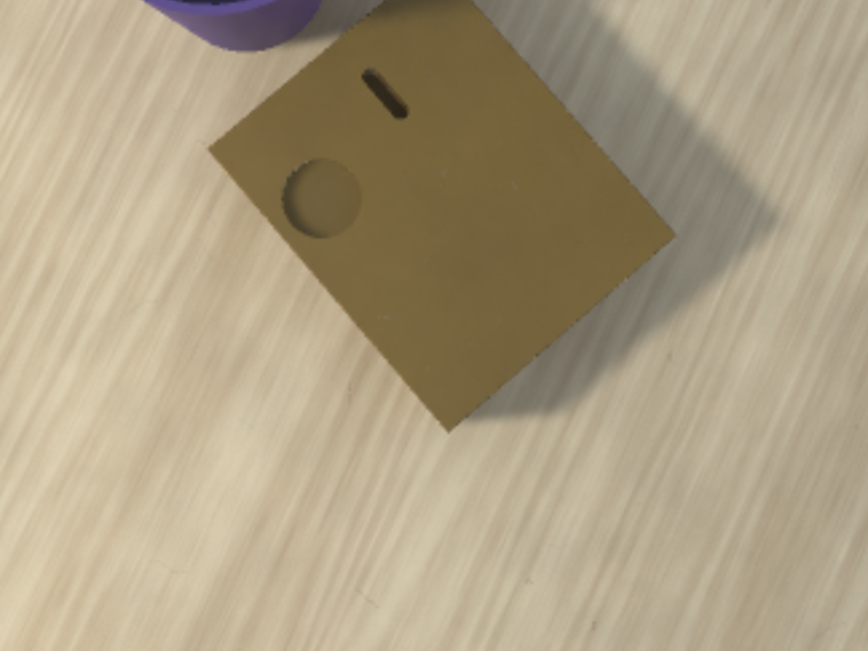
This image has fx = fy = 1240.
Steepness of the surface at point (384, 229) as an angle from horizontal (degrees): 0°
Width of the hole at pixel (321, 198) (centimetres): 2.8 cm
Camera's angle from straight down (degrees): 3°
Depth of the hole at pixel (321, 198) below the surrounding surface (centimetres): 0.4 cm
